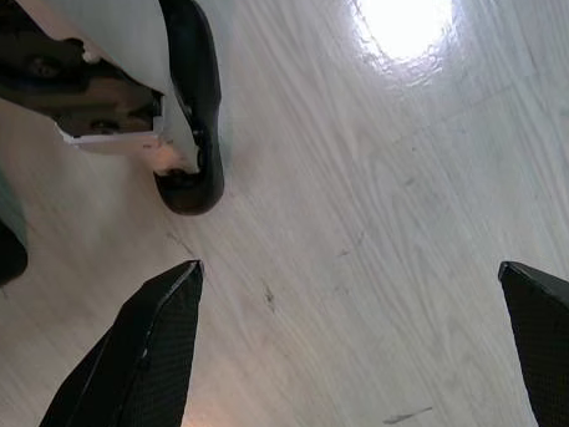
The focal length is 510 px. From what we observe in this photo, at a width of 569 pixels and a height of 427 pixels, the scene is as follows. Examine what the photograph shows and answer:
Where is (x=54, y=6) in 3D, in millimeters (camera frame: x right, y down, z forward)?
(-71, -64, 159)

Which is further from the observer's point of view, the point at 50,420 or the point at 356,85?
the point at 356,85

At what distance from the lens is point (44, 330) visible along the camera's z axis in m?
0.52

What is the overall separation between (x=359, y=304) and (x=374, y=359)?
0.223ft

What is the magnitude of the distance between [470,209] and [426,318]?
0.12m

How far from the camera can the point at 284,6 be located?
43.7 centimetres

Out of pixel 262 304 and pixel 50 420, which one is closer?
pixel 50 420

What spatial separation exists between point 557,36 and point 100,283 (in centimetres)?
49.3

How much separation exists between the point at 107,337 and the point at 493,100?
449 millimetres

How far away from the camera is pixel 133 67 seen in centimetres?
21.6

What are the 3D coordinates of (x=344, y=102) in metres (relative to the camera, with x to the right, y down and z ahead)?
(0.055, -0.102, 0.459)

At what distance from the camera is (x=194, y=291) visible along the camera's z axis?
0.419 ft

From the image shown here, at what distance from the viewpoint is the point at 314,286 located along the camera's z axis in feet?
1.68

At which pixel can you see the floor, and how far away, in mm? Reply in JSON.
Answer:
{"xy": [437, 141], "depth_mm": 468}

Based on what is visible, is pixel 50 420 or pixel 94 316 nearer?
pixel 50 420

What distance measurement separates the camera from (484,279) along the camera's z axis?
1.667ft

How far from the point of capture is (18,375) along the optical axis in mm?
537

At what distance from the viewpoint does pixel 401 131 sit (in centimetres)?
46.6
